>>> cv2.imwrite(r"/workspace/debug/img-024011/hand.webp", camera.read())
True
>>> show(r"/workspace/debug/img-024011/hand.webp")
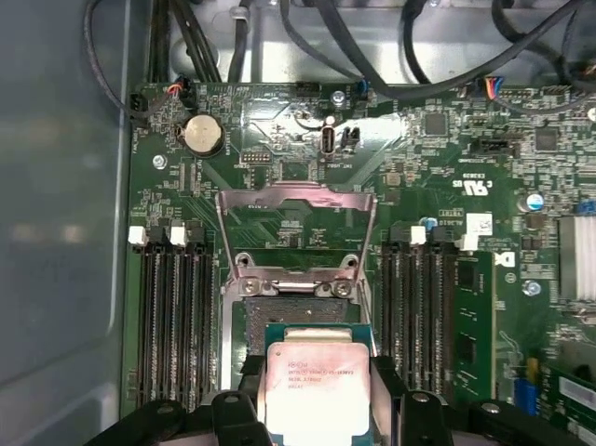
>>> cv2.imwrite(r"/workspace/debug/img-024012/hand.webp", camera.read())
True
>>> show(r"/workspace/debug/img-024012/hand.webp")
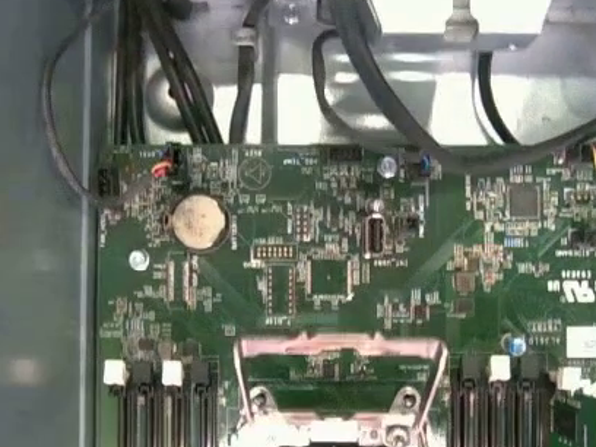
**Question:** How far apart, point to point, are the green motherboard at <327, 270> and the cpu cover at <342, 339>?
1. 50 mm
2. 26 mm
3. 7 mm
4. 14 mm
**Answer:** 2

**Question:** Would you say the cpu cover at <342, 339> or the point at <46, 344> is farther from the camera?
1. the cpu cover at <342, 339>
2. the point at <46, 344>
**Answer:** 1

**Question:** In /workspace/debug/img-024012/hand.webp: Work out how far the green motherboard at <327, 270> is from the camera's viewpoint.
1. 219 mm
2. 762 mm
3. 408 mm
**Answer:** 1

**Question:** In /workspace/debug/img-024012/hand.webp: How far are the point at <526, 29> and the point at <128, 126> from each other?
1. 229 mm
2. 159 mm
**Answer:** 2

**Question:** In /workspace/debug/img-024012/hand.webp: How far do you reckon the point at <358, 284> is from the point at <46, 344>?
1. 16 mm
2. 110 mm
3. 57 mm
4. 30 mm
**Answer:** 2

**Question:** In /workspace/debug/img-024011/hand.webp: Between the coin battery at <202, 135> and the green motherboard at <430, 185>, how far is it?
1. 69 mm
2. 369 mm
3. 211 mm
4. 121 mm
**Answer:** 4

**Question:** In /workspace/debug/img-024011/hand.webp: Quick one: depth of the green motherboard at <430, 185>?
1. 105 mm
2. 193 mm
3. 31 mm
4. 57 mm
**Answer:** 2

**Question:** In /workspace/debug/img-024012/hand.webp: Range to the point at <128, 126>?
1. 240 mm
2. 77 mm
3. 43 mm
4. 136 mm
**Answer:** 1

